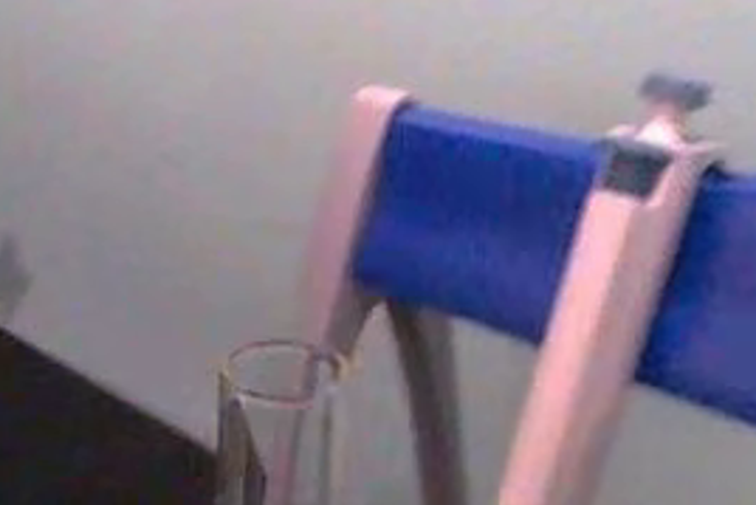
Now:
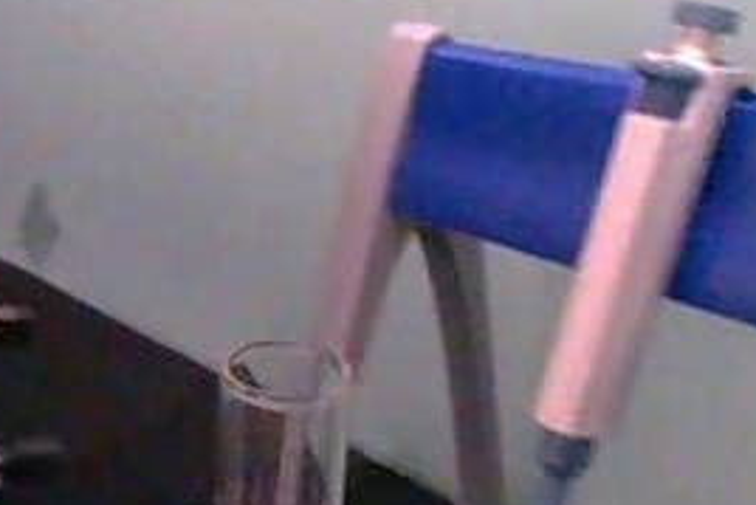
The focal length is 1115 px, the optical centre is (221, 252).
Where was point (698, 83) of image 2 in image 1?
[667, 160]
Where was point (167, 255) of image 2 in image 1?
[136, 312]
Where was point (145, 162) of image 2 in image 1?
[114, 217]
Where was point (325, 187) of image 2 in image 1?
[295, 248]
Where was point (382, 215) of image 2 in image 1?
[344, 286]
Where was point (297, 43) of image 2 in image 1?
[268, 101]
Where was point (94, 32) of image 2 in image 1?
[65, 84]
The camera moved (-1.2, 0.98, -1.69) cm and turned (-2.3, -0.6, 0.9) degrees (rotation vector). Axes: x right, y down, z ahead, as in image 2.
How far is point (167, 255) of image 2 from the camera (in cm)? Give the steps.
Match in image 1: (136, 312)
Lens distortion: small
Corrected for the turn = (136, 312) rotated by (2.3, 0.6, -0.9) degrees = (148, 268)
Shift in x = 148 - 167 = -19 px
Pixels from centre = 148 - 221 = -73 px
Depth = (focal length * move right - pixels from centre * move ahead) / shift = (1115 * (-1.2) - (-73) * (-1.69)) / (-19) = (-1338 - 123.37) / (-19) = -1461.37 / (-19) = 76.9 cm
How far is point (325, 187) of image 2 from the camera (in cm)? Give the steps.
Match in image 1: (295, 248)
Lens distortion: small
Corrected for the turn = (295, 248) rotated by (2.3, 0.6, -0.9) degrees = (306, 202)
Shift in x = 306 - 325 = -19 px
Pixels from centre = 306 - 221 = 85 px
Depth = (focal length * move right - pixels from centre * move ahead) / shift = (1115 * (-1.2) - 85 * (-1.69)) / (-19) = (-1338 - (-143.65)) / (-19) = -1194.35 / (-19) = 62.9 cm
